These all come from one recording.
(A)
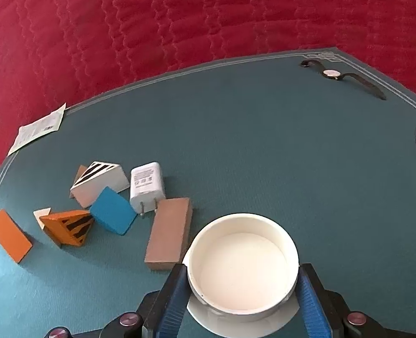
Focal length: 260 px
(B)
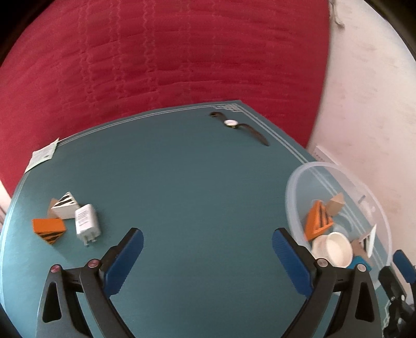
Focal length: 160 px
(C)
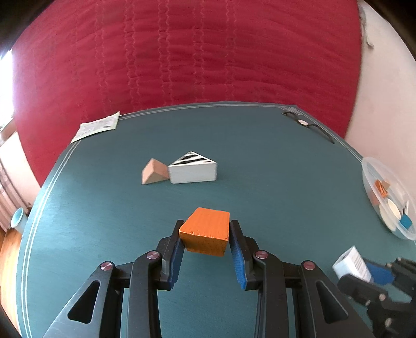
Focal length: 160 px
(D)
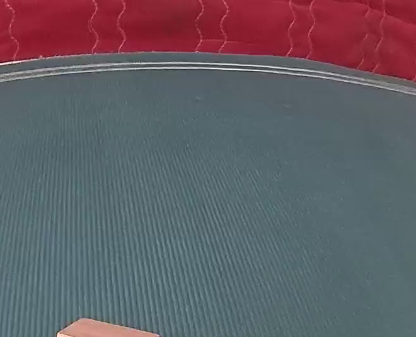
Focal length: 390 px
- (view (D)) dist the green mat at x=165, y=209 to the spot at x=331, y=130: 6.3 in
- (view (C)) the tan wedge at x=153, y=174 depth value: 7.9 in
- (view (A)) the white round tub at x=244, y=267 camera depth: 4.5 in
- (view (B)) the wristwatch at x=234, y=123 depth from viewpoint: 14.0 in
